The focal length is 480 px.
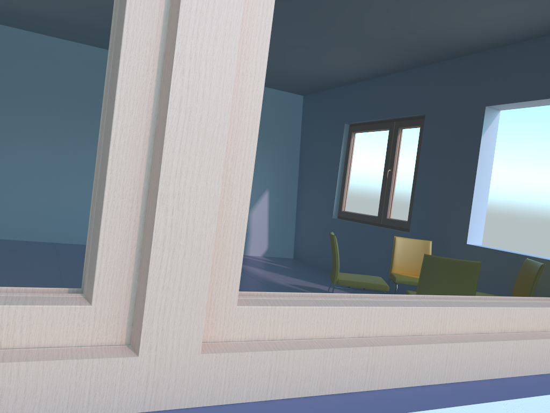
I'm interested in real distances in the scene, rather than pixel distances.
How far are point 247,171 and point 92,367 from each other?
27 cm

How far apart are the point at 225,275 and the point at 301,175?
6691 mm

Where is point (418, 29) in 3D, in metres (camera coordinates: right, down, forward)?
(1.23, -1.52, 4.09)

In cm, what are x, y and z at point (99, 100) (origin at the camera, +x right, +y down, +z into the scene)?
(-223, -134, 603)

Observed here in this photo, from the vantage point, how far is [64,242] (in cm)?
593

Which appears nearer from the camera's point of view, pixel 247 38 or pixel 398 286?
pixel 247 38

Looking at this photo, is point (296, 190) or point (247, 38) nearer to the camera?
point (247, 38)

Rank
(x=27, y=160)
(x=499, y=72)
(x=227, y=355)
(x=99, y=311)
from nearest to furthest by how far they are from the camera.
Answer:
(x=99, y=311) < (x=227, y=355) < (x=499, y=72) < (x=27, y=160)

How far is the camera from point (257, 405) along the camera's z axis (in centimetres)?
57

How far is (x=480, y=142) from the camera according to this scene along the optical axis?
4.35 metres

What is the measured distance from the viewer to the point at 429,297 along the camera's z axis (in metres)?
0.79

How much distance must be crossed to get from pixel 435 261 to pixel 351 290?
90.9 inches

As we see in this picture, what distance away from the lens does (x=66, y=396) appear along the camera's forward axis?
0.48 metres

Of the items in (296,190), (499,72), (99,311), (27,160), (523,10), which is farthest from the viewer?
(296,190)

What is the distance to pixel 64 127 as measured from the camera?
5.84 m

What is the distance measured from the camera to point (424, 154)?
16.3 feet

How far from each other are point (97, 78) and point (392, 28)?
12.4ft

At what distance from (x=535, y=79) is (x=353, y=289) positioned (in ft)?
7.55

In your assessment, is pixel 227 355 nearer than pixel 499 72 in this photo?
Yes

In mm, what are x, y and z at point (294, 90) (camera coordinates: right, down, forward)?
(285, -1733, 7131)

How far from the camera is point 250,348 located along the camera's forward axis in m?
0.58

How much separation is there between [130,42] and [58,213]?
5.93 metres

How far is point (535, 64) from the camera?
12.9ft
